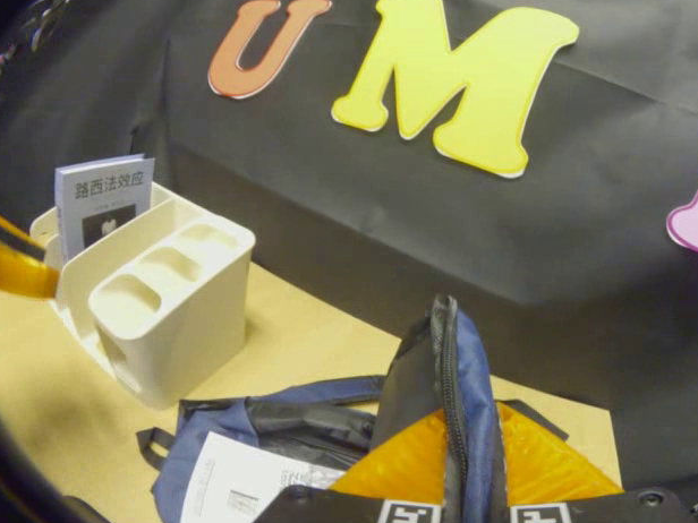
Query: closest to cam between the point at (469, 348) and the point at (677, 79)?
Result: point at (469, 348)
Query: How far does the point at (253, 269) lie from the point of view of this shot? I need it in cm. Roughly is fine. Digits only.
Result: 78
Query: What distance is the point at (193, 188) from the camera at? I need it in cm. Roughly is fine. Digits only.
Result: 88
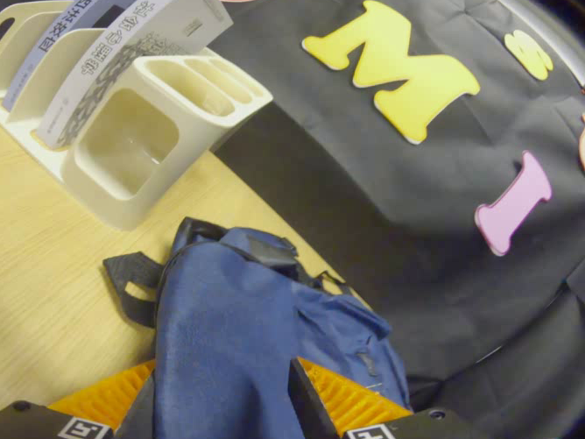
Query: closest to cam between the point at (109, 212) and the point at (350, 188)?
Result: point at (109, 212)
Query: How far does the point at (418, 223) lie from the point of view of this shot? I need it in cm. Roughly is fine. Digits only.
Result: 62
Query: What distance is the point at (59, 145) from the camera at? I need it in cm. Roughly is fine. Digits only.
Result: 23
